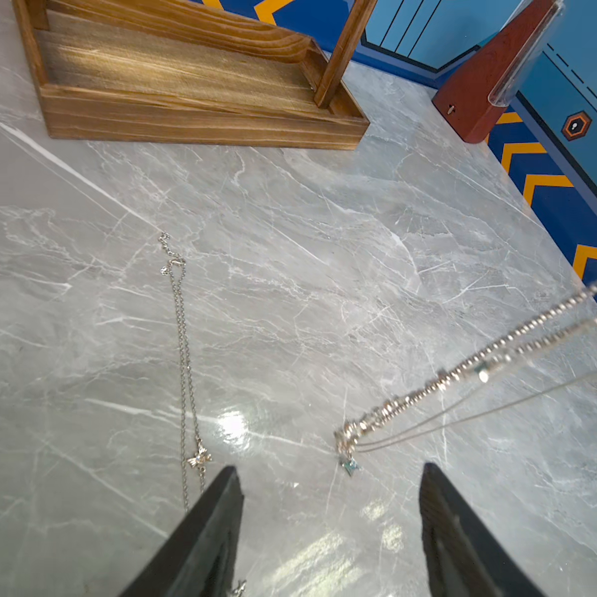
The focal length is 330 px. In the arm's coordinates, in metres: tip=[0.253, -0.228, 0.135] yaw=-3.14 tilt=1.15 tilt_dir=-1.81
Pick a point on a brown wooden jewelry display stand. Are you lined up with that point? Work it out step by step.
Brown wooden jewelry display stand: at (168, 71)
Where the gripper would land if it went straight down: (229, 513)
Error right in the image ≈ -0.120 m
Error up in the image ≈ 0.341 m
Image right, in the arm's axes = (cos(yaw), sin(yaw)) = (cos(-3.14), sin(-3.14)) = (-1.000, -0.002)
Image up, in the arm's axes = (-sin(yaw), cos(yaw)) = (0.002, -1.000)
Move = error right × image right + error up × image up = -0.120 × (-1.000, -0.002) + 0.341 × (0.002, -1.000) = (0.121, -0.341) m
Target = tip + move = (0.253, -0.228) + (0.121, -0.341) = (0.374, -0.569) m
Distance to move = √(0.121² + (-0.341)²) = 0.362 m
Lined up (within 0.02 m)? 0.362 ≥ 0.02, so no
